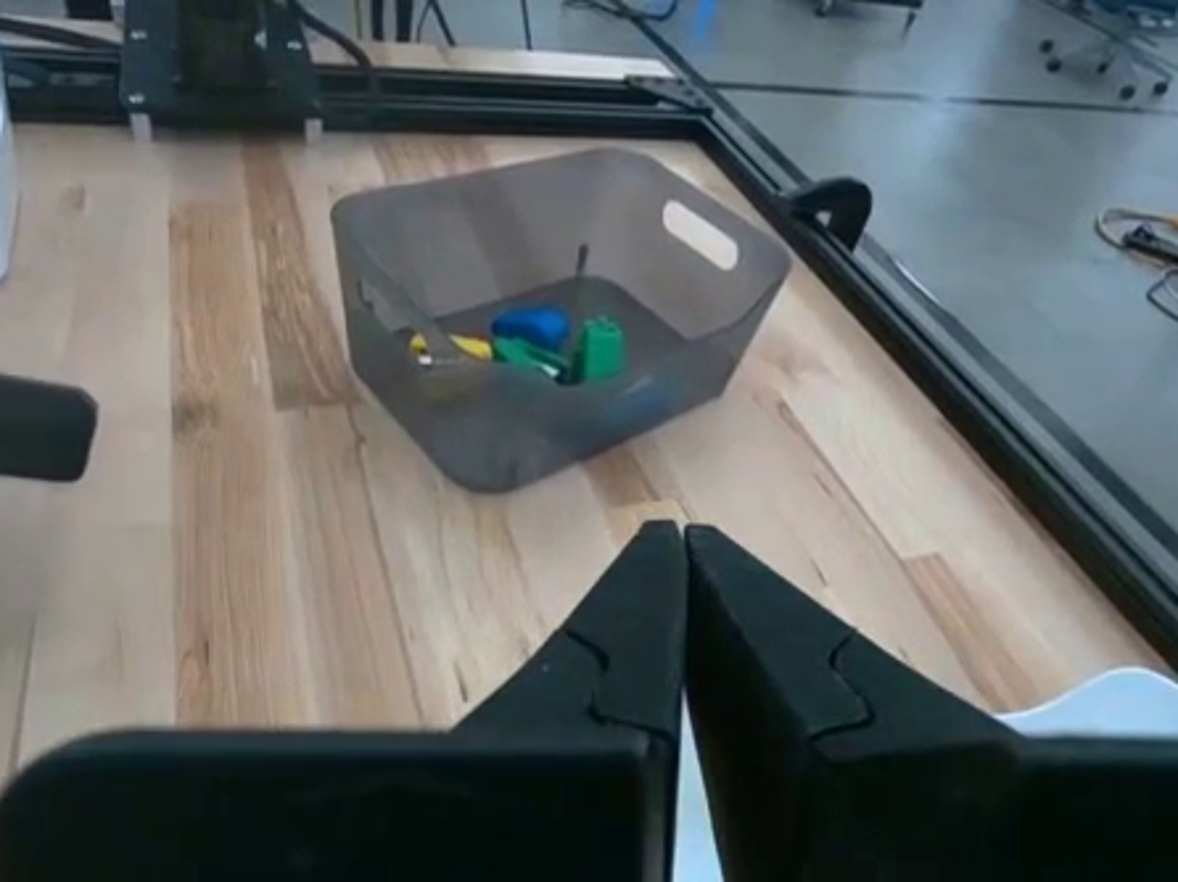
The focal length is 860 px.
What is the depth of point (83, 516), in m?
0.331
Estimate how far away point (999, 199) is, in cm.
312.9
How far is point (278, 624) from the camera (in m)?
0.314
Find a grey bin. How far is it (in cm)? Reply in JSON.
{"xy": [537, 233], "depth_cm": 48.7}
